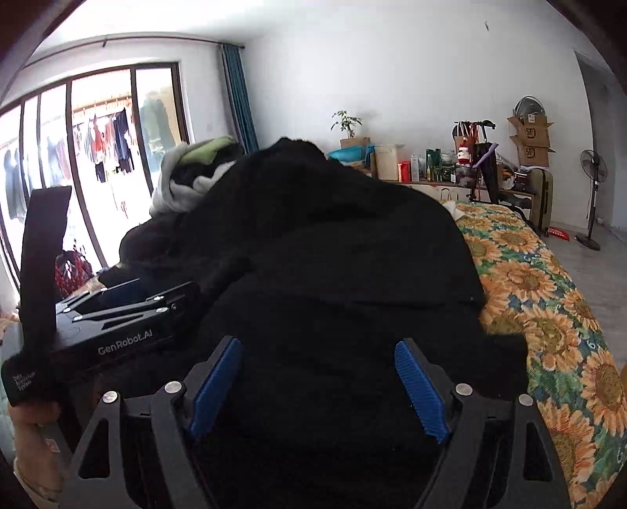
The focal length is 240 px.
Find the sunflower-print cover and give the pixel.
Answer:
[549, 293]

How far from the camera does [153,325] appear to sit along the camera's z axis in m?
0.124

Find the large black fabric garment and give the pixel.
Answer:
[333, 273]

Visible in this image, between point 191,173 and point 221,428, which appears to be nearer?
point 221,428

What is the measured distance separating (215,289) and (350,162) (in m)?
2.206

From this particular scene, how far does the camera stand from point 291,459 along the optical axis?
0.267ft

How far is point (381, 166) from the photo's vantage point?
6.818 ft

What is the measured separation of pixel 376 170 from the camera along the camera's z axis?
210.9 cm

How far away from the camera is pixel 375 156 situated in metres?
2.055

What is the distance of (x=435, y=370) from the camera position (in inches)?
3.11

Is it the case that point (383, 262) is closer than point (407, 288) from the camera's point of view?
No

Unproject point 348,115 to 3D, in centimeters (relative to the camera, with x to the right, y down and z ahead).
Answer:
(36.4, -170.8, 219.5)

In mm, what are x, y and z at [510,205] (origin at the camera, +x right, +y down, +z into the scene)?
(1619, -565, 1455)

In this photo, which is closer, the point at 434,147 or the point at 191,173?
the point at 191,173

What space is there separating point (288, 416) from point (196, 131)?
292.8 centimetres

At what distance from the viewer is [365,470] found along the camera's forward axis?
0.074m

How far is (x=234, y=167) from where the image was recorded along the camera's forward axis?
15.33 inches

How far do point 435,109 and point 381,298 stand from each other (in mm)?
2559
